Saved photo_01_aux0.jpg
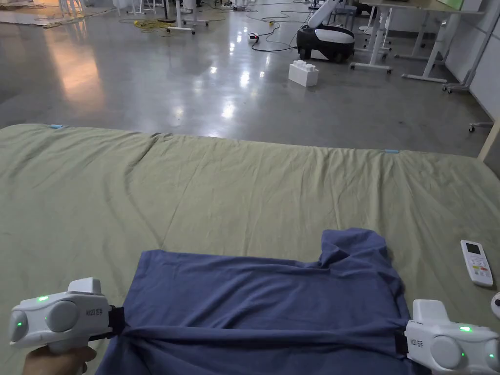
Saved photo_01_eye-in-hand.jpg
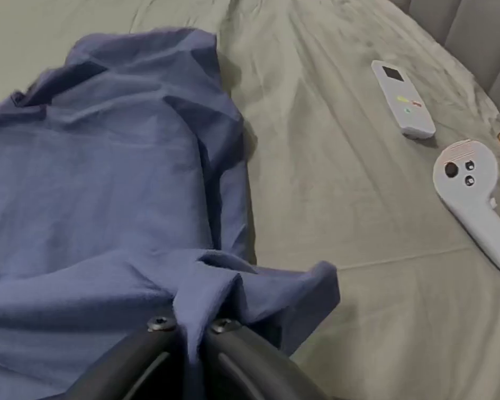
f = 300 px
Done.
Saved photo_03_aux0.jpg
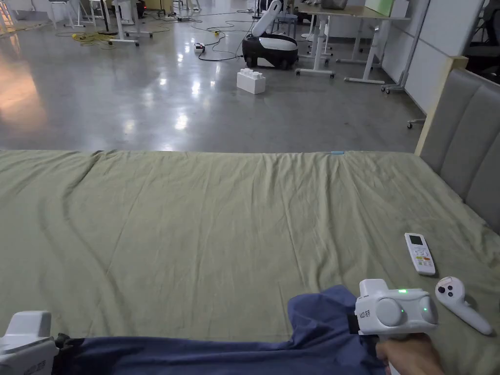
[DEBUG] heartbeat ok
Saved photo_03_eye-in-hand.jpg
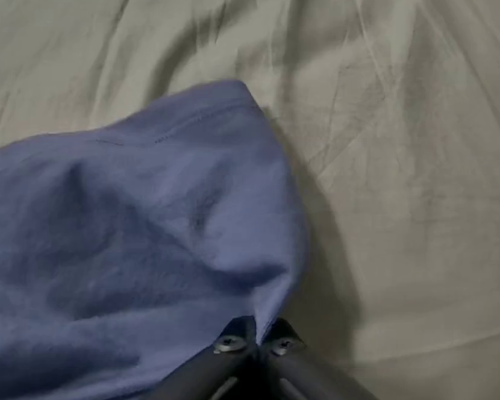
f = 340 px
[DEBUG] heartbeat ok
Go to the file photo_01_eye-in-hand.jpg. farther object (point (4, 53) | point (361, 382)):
Point (4, 53)
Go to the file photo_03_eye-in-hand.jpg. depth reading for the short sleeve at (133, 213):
12.7 cm
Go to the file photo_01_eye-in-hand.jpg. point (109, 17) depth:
33.6 cm
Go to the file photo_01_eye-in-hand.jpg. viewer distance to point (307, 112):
28.4 cm
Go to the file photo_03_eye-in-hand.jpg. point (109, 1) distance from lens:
19.2 cm
